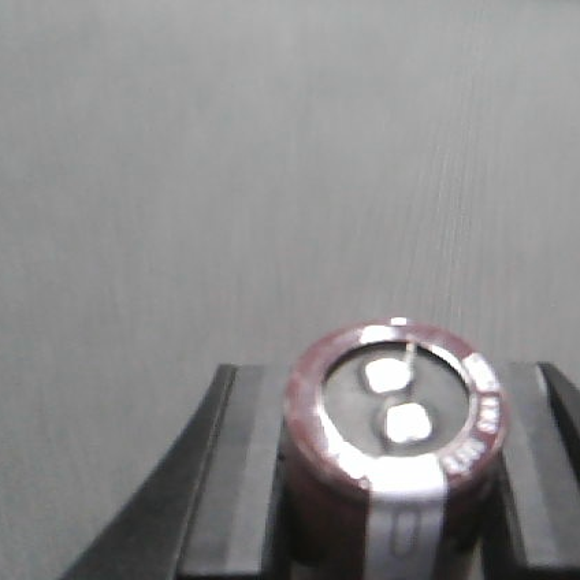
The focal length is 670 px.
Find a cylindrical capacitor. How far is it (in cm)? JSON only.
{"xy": [394, 408], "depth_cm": 9.2}
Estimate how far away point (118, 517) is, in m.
0.080
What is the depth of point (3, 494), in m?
0.143
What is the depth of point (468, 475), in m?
0.084
